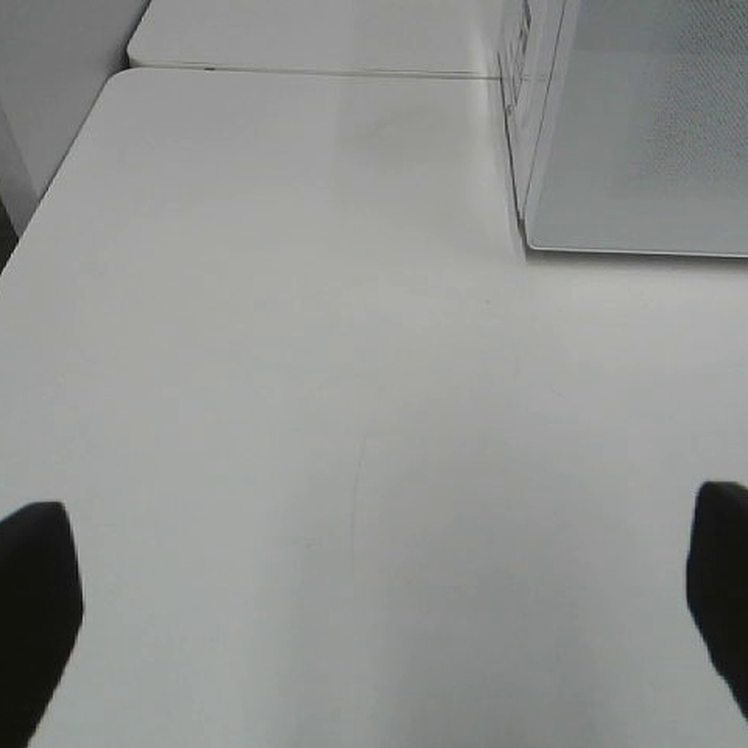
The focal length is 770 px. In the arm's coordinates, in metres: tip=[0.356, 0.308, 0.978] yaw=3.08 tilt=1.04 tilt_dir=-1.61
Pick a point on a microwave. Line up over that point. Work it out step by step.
Microwave: pixel (678, 125)
Where the gripper would land: below the image
Offset right in the image: about 0.172 m
Offset up in the image: about 0.324 m
Image right, in the arm's axes = (cos(yaw), sin(yaw)) = (cos(3.08), sin(3.08)) = (-0.998, 0.062)
Image up, in the arm's axes = (-sin(yaw), cos(yaw)) = (-0.062, -0.998)
Move = offset right * image right + offset up * image up = 0.172 * (-0.998, 0.062) + 0.324 * (-0.062, -0.998) = (-0.192, -0.313) m
New position = tip + move = (0.356, 0.308) + (-0.192, -0.313) = (0.164, -0.005) m
Length of the move = sqrt((-0.192)^2 + (-0.313)^2) = 0.367 m
Lined up to begin with (within 0.02 m)? 0.367 >= 0.02, so no
